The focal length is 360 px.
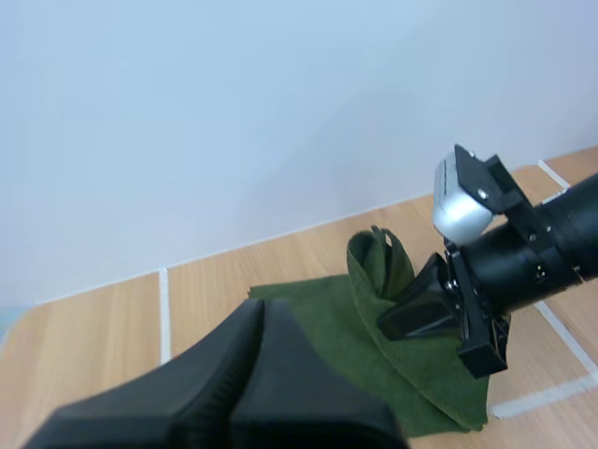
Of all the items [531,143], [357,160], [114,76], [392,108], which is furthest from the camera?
[531,143]

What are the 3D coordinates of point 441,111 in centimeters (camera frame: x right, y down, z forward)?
(17.0, -13.9, 45.2)

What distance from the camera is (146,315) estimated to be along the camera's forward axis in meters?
0.480

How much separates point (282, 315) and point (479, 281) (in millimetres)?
181

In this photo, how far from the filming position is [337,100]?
400 mm

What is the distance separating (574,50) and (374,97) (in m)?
0.260

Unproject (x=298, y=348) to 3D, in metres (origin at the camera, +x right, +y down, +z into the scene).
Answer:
(-0.002, 0.029, 0.085)

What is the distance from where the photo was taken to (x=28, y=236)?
419 mm

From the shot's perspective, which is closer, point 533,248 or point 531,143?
point 533,248

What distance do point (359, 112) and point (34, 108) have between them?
0.320 meters

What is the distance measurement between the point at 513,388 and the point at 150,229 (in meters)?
0.453

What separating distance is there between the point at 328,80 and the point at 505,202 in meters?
0.236

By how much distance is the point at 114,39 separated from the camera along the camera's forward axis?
297mm

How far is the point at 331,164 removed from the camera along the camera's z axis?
0.467 metres

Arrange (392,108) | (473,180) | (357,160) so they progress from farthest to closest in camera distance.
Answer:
(357,160), (392,108), (473,180)

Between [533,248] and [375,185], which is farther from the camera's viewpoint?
[375,185]

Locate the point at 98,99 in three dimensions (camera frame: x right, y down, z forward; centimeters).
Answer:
(-18.9, -11.2, 32.8)

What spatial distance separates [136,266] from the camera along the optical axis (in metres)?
0.509

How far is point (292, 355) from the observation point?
80mm

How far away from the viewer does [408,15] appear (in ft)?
1.149

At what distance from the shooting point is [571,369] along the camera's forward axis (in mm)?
374

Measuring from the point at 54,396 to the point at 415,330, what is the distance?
422 mm

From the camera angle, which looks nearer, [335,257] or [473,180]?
[473,180]
